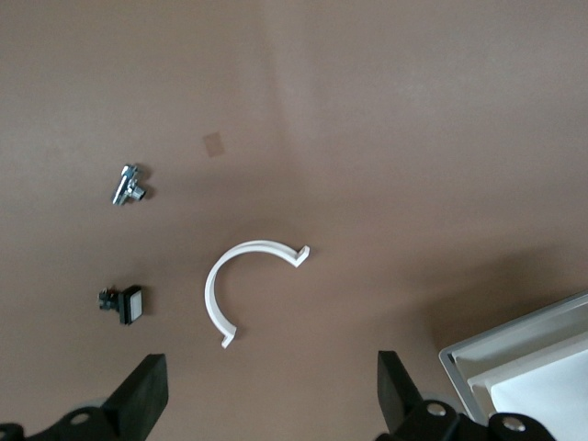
### Estimate the camera's range to the small metal fitting at (129, 184). Answer in cm.
I'd say 48.4 centimeters.

### Give the depth of the surface at (199, 387) relative to the camera. Answer in cm.
Approximately 57.7 centimeters.

### The white curved clip at (220, 265) is less than 38 centimeters from camera, true?
No.

